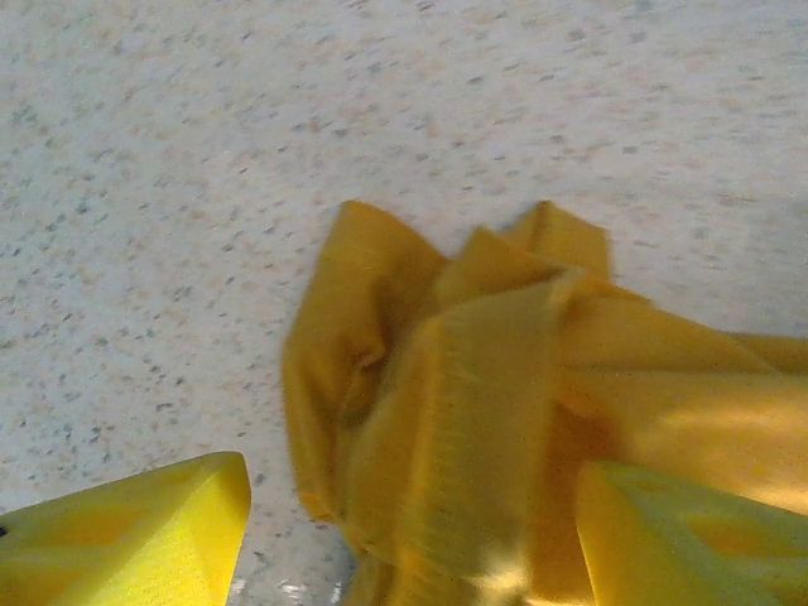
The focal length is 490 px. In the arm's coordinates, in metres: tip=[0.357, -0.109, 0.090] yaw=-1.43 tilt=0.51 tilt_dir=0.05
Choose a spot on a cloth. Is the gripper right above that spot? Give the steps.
Cloth: at (456, 385)
Where the gripper would land: (410, 482)
Gap right in the picture: about 0.008 m
Gap up in the picture: about 0.020 m
Picture right, in the arm's axes = (cos(yaw), sin(yaw)) = (cos(-1.43), sin(-1.43)) = (0.140, -0.990)
Picture up, in the arm's axes = (-sin(yaw), cos(yaw)) = (0.990, 0.140)
Move = gap right * picture right + gap up * picture up = 0.008 * (0.140, -0.990) + 0.020 * (0.990, 0.140) = (0.021, -0.005) m
Target = tip + move = (0.357, -0.109) + (0.021, -0.005) = (0.378, -0.114) m
Length of the move = sqrt(0.021^2 + (-0.005)^2) = 0.022 m
Lined up (within 0.02 m)? 0.022 >= 0.02, so no
